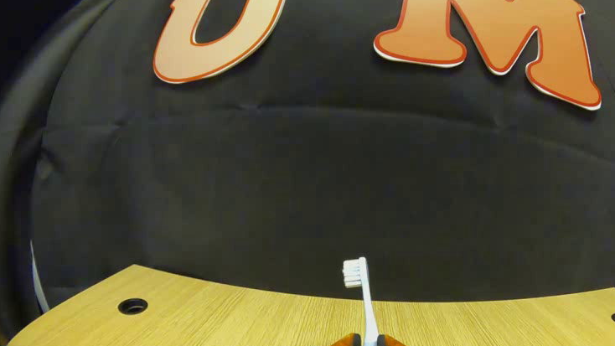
### Pixel (243, 217) — depth?
I'd estimate 41.2 cm.

### Quick check: how far is pixel (243, 217) from pixel (212, 196)?
They're about 6.6 cm apart.

### Checking: how far is pixel (209, 306) from my camera right now?
Estimated at 37.3 cm.

### Please tell me the depth of pixel (487, 46) as seen from the camera.
Estimated at 29.6 cm.

### Which is closer to the camera if you compare pixel (355, 80) and pixel (212, 196)?
The nearer one is pixel (355, 80).

